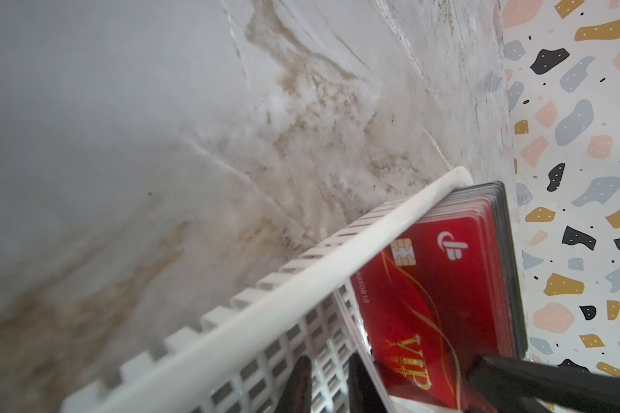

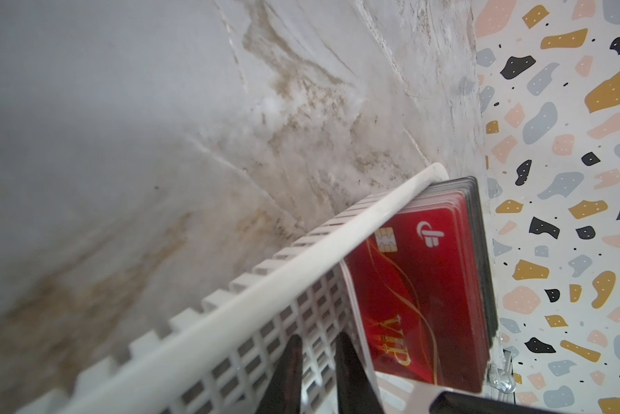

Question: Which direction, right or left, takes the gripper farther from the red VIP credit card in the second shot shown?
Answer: Left

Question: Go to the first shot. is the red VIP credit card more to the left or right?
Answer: Right

